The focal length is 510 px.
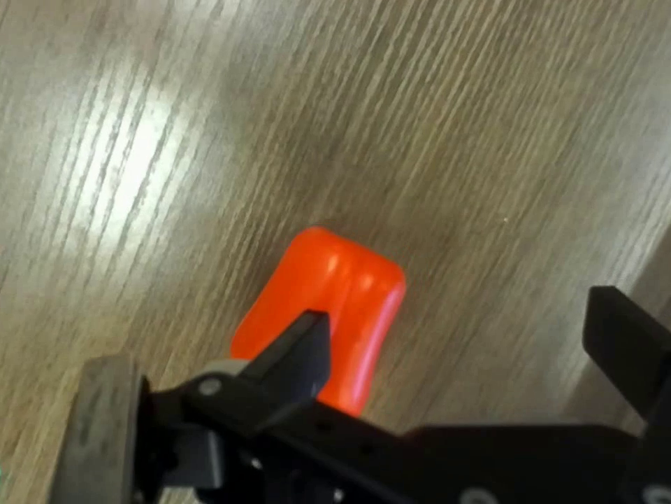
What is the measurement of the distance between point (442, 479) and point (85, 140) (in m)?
0.165

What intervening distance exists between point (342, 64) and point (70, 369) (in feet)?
0.499

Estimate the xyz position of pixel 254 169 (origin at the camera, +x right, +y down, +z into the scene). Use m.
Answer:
(-0.030, -0.030, 0.190)

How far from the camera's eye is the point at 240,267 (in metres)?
0.197

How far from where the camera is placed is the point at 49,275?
0.190 meters

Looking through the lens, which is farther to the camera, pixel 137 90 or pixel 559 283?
pixel 559 283

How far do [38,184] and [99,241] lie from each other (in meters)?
0.027

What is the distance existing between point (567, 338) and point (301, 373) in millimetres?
148

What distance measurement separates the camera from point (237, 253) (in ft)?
0.643

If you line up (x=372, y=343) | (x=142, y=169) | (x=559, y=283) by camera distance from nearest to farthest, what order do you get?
(x=372, y=343)
(x=142, y=169)
(x=559, y=283)

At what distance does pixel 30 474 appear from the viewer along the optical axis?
206 mm

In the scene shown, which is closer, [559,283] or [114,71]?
[114,71]

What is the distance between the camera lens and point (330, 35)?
0.182 metres

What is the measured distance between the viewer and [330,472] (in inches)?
3.31

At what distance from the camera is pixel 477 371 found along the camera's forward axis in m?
0.214

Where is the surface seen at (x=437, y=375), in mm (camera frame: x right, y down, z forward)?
(43, 52, 213)

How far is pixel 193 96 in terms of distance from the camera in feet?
0.598

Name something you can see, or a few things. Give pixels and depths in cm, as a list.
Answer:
- orange pepper (337, 273): 16.2 cm
